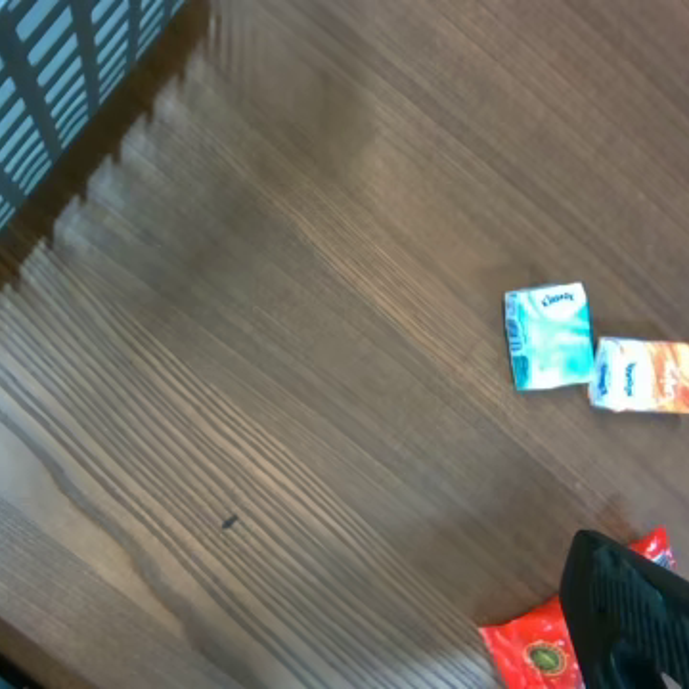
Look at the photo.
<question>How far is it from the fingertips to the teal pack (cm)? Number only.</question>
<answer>40.5</answer>
